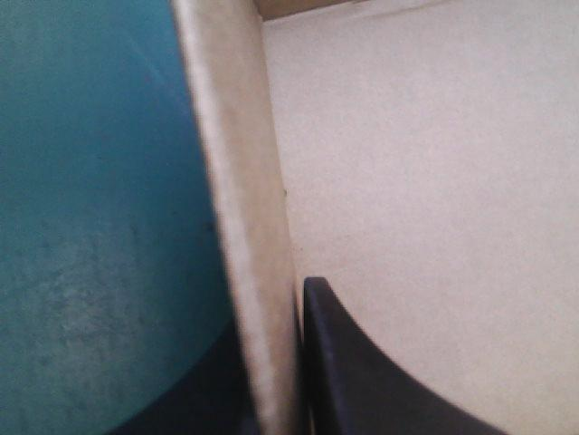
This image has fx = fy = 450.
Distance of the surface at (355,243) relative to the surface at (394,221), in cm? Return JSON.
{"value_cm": 1.5}
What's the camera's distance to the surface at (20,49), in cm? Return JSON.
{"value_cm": 14.9}
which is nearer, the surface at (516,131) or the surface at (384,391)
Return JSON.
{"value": "surface at (384,391)"}
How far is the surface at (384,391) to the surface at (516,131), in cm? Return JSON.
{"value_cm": 11.0}
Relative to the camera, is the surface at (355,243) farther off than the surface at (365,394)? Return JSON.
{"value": true}
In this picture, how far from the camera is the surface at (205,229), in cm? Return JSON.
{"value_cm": 15.2}
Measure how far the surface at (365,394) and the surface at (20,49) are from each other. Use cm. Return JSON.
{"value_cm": 15.0}
